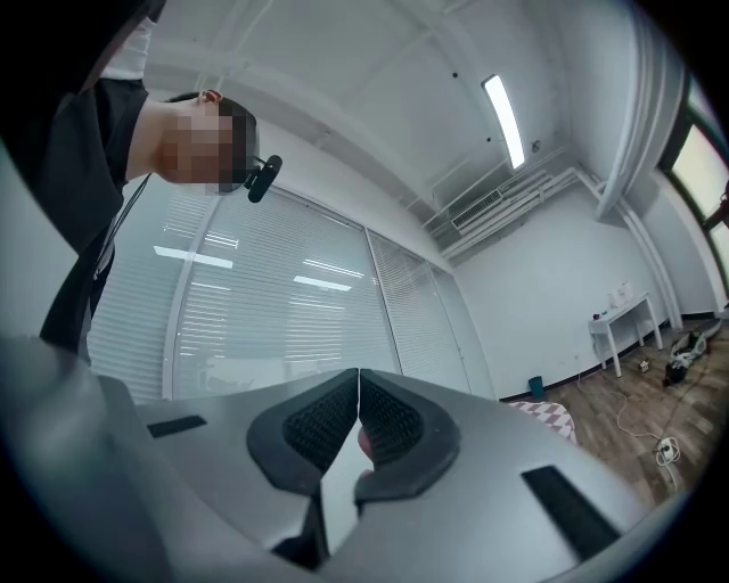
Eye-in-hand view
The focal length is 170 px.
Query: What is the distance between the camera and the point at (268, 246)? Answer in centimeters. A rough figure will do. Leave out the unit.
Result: 81
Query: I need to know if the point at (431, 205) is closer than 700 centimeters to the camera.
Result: Yes
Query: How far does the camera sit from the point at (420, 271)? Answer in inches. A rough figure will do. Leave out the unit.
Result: 77
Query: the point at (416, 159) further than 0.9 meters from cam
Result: Yes
